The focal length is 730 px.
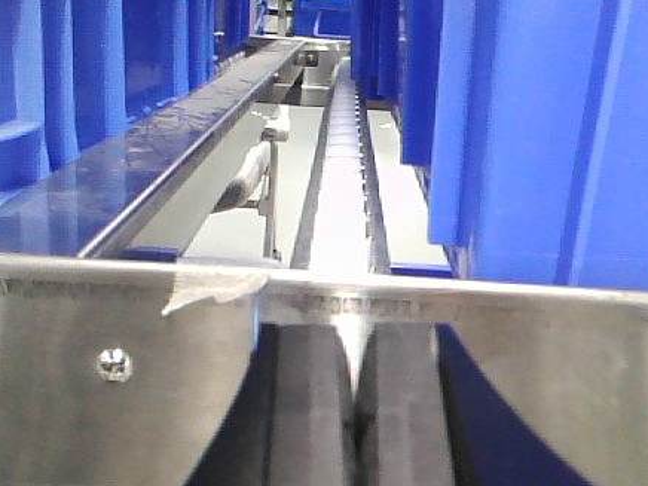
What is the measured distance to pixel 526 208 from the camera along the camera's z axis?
20.8cm

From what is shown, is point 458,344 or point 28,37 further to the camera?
point 28,37

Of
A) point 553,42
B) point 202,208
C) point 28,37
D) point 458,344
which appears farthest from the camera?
point 202,208

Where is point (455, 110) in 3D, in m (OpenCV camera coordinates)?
(0.042, -0.042, 0.232)

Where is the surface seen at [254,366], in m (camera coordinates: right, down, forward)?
(-0.009, 0.016, 0.099)

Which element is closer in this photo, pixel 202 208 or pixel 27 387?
pixel 27 387

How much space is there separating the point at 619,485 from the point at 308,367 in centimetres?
13.4

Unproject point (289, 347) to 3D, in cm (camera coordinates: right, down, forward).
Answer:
(-0.5, 1.4, 10.1)

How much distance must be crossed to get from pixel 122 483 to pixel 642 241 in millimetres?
156

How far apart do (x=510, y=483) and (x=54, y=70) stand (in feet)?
0.827

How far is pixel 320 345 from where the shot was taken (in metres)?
0.100

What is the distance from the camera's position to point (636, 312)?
0.196 m

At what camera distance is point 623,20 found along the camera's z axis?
18.6cm

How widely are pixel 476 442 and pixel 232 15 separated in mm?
930

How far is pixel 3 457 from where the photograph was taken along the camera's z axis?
0.653 ft

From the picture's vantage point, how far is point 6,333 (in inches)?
7.96

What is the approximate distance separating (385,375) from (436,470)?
0.016 m

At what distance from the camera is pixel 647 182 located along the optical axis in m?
0.202

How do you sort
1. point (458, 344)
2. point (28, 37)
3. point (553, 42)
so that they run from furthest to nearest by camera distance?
1. point (28, 37)
2. point (553, 42)
3. point (458, 344)

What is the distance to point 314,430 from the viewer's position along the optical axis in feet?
0.283

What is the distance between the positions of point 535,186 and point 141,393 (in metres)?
0.120

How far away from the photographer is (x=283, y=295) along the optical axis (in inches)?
7.90

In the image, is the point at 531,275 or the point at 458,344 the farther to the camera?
the point at 531,275
